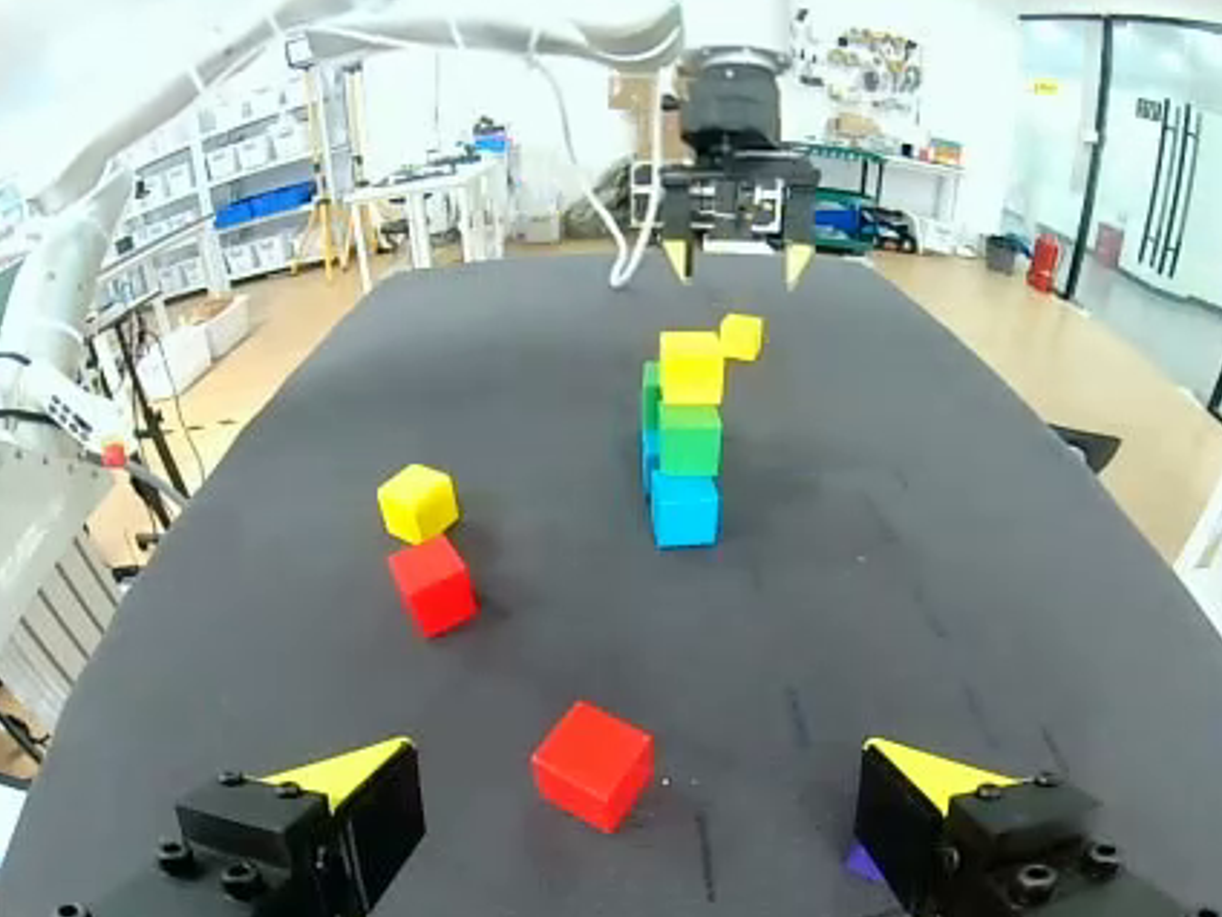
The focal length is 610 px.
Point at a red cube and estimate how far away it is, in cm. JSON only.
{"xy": [427, 572], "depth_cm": 25.5}
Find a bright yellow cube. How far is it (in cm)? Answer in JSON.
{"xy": [742, 333], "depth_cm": 49.0}
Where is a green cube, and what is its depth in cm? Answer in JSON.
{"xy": [690, 428], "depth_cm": 29.4}
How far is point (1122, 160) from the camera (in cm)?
261.1
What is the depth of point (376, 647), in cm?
26.0
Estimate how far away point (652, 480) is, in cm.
31.4
